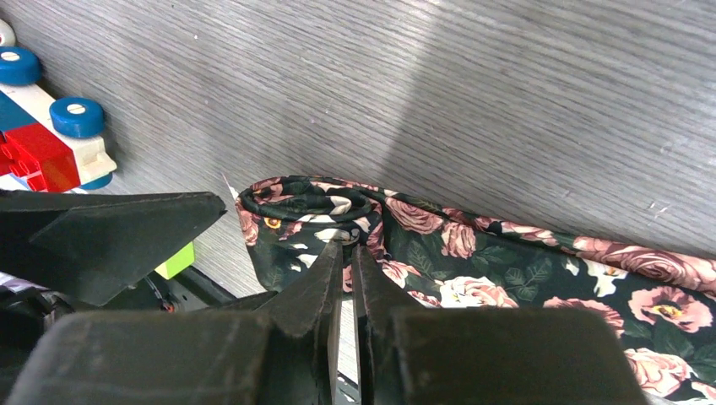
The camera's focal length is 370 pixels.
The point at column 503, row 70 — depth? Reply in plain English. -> Maybe 4.2 inches.
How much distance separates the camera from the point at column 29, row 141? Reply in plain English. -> Close to 8.5 inches.
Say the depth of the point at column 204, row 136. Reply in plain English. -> The camera is 7.7 inches from the point at column 204, row 136.
